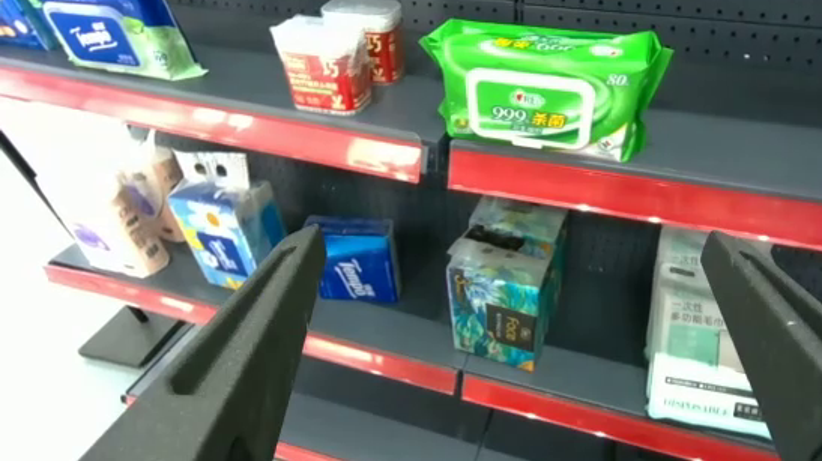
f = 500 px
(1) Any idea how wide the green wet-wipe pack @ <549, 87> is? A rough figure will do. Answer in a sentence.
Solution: The width across the green wet-wipe pack @ <549, 87> works out to 10 cm.
